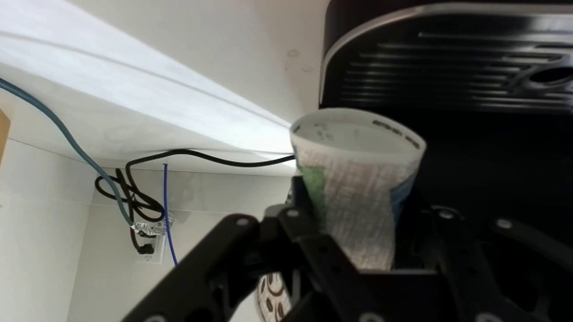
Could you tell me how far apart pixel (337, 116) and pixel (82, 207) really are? ~913 millimeters
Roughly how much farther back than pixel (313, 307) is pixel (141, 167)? ~744 millimeters
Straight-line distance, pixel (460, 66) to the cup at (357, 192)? ~112 millimeters
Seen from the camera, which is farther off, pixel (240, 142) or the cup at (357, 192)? pixel (240, 142)
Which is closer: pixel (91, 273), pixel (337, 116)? pixel (337, 116)
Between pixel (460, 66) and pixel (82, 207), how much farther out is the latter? ~678 millimeters
